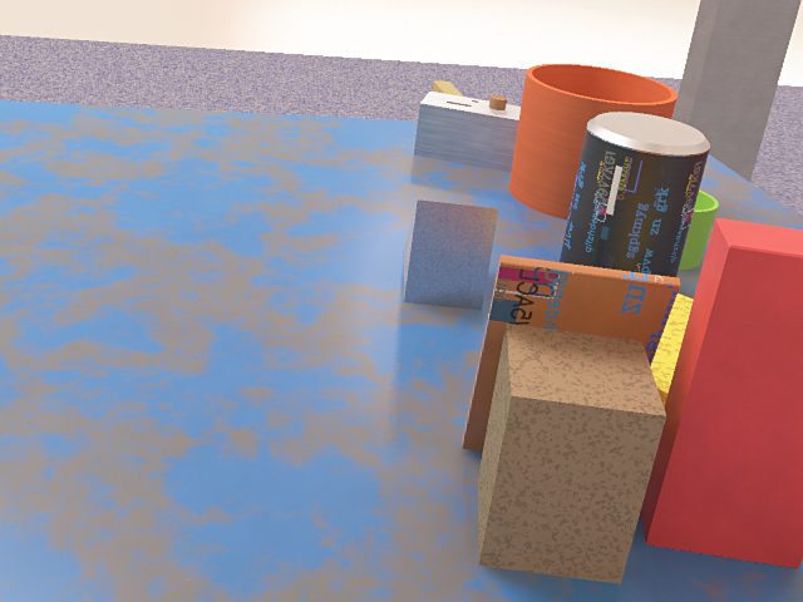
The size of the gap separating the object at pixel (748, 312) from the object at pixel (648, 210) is 19.2 cm.
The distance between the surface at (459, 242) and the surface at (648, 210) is 11.2 cm.
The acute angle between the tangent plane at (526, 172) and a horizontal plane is 89°.
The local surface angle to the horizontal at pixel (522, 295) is 75°.
